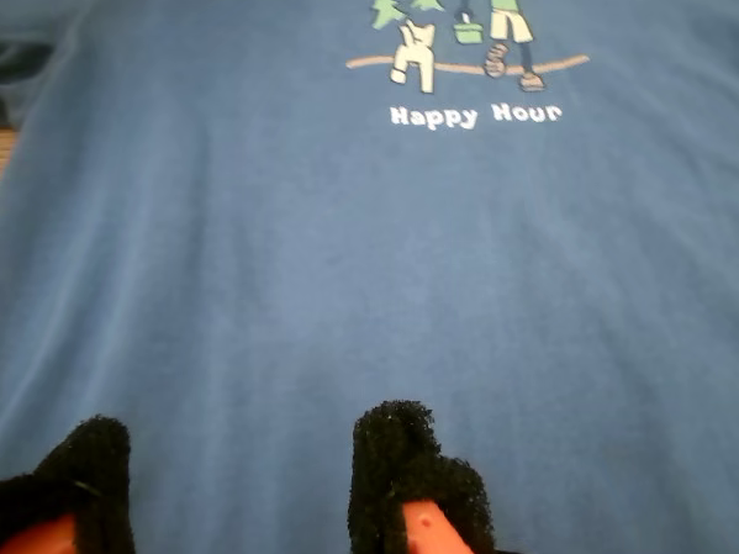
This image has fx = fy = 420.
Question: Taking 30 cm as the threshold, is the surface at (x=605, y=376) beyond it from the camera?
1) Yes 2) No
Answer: 2)

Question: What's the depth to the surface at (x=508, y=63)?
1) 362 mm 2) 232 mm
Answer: 2)

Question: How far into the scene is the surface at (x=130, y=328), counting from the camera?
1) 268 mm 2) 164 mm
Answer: 2)

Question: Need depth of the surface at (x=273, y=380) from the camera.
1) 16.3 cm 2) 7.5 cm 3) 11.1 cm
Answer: 1)

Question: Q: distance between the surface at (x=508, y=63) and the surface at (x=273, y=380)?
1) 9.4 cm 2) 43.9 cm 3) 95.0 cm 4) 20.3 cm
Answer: 4)

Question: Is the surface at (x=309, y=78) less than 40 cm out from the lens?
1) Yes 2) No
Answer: 1)

